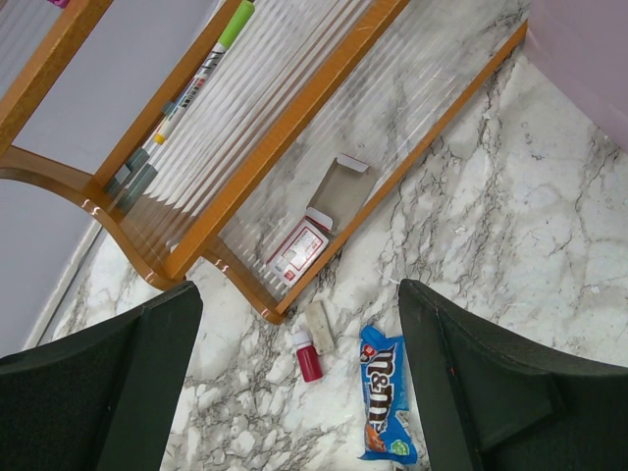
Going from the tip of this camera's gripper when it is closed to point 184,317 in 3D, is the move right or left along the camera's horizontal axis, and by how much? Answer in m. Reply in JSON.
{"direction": "left", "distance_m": 0.038}

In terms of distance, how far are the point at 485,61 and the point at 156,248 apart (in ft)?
1.23

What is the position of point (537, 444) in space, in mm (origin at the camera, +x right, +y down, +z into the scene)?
(36, 33, 62)

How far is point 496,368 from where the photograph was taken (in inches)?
2.82

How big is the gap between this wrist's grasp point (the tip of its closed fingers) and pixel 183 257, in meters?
0.18

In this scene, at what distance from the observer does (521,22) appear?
39.4 centimetres

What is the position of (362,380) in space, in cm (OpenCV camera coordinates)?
(4.2, 13.1, 36.0)

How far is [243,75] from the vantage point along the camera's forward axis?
1.708 ft

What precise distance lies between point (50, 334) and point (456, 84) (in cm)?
64.8

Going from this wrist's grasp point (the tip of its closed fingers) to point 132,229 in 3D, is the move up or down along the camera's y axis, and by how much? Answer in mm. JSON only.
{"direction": "up", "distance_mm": 28}

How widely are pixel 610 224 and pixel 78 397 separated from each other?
40.4cm

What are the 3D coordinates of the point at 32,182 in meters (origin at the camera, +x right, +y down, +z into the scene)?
(-0.213, -0.044, 0.285)

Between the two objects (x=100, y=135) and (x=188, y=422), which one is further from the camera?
(x=100, y=135)

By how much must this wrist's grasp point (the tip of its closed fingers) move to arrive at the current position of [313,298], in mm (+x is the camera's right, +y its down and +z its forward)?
(3, 45, 275)

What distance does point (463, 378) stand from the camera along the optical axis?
3.42 inches

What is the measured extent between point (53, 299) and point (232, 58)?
447 mm

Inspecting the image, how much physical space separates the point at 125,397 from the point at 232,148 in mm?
446

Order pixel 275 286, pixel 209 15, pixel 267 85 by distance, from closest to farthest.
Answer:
pixel 275 286 → pixel 267 85 → pixel 209 15

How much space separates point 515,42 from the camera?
0.37 m

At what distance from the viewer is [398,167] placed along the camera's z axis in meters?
0.40

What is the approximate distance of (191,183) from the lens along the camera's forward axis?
0.51 m

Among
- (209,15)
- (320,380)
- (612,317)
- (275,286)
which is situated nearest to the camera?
(612,317)

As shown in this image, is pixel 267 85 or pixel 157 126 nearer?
pixel 157 126

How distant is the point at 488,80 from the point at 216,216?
31.0 centimetres

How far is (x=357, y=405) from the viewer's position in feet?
1.27

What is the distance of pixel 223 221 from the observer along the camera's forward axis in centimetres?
29.9

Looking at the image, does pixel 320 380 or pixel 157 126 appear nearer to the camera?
pixel 157 126
